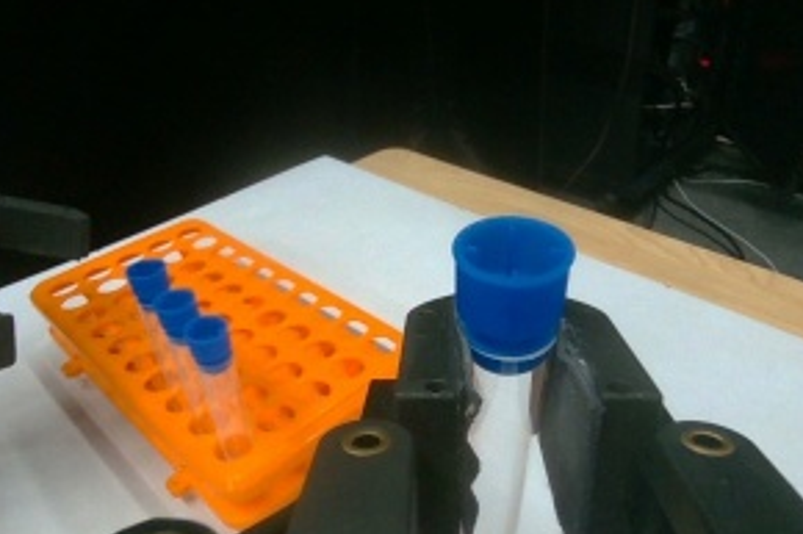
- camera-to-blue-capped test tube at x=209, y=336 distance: 0.23 m
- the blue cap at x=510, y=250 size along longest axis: 0.02 m
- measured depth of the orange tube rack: 0.33 m
